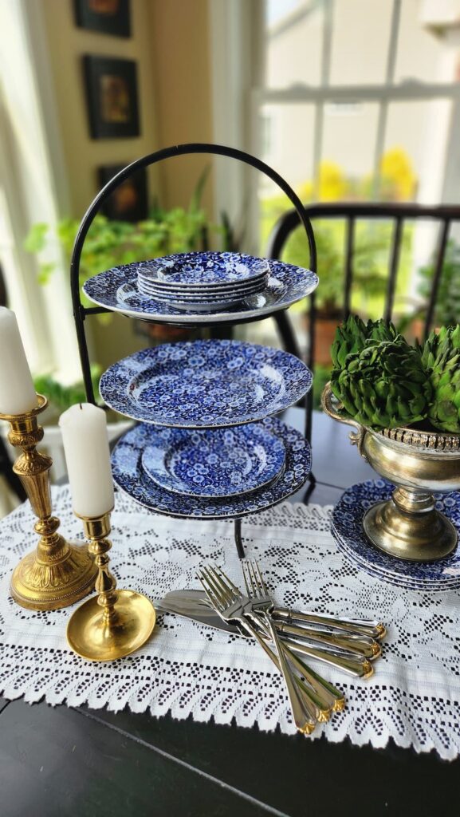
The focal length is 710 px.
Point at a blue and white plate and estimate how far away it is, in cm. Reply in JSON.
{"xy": [159, 311], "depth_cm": 73.5}
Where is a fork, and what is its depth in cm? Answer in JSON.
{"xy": [236, 613], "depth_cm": 72.8}
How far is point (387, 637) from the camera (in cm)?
72.1
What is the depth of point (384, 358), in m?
0.672
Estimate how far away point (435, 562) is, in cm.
76.0
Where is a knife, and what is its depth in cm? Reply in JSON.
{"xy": [300, 617], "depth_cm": 72.0}
